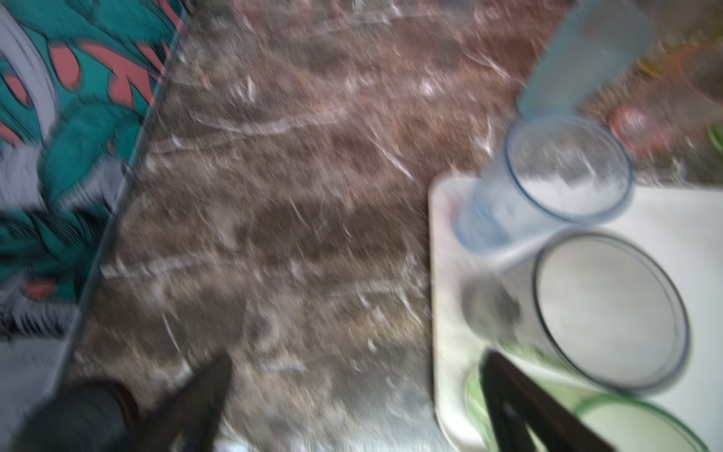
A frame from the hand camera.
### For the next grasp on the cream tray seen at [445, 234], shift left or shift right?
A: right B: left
A

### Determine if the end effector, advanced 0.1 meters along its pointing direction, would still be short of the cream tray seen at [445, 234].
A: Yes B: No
A

